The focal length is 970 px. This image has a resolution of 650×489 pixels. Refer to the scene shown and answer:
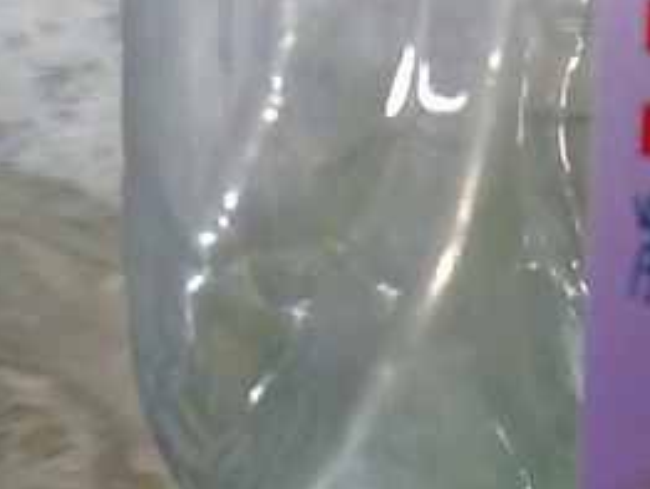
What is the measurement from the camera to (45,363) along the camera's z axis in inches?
24.16

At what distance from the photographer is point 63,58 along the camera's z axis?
63.2 cm

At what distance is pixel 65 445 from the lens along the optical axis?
0.572 m

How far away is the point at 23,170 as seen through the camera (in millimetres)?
717

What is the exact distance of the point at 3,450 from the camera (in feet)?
1.863

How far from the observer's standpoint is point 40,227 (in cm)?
70.2

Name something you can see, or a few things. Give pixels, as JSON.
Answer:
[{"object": "lilac-label bottle", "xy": [410, 284]}]

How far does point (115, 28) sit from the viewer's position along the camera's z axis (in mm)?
598

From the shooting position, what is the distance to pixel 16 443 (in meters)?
0.571
